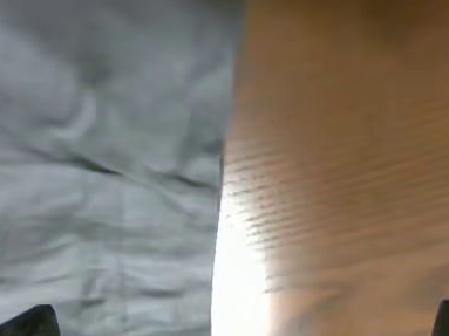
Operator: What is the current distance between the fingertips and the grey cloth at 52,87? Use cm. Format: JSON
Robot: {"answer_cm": 12.8}
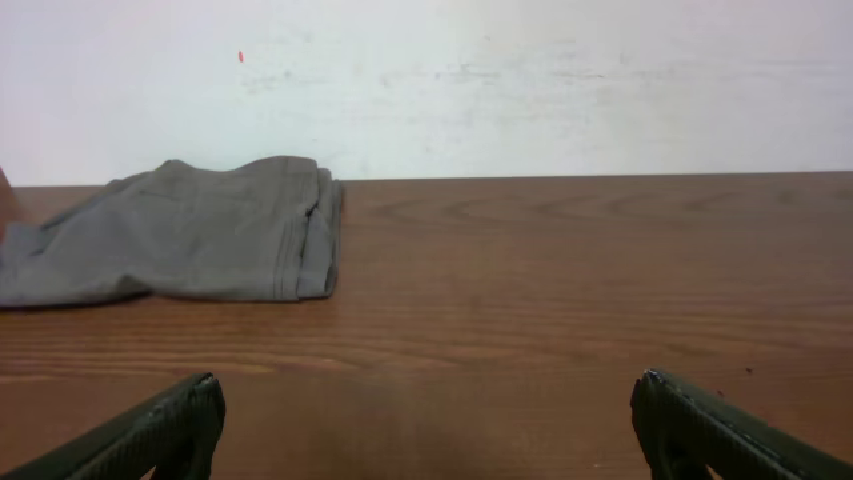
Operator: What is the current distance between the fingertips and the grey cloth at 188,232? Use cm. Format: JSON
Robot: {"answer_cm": 40.4}
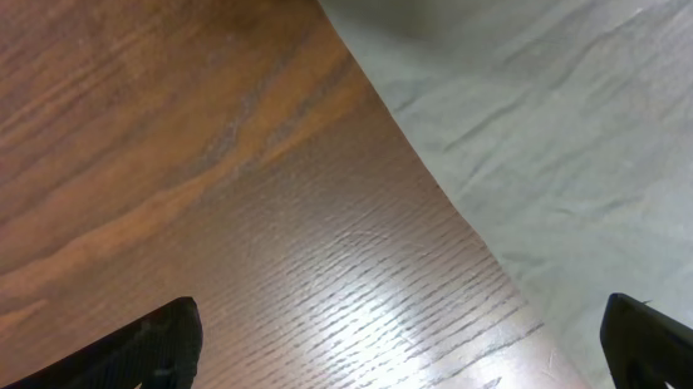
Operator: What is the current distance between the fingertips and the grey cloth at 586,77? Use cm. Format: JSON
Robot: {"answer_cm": 15.6}
